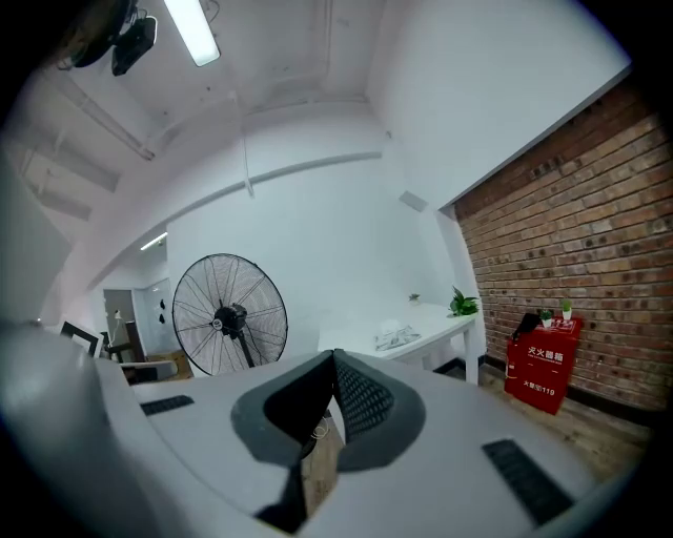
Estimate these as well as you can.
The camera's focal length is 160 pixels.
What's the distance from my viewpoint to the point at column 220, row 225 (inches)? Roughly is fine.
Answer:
Close to 44 in.
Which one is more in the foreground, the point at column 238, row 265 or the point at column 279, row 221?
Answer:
The point at column 238, row 265 is closest.
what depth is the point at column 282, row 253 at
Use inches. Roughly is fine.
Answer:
45 in or so.
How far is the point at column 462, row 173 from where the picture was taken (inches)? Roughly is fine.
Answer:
I'd say 29 in.
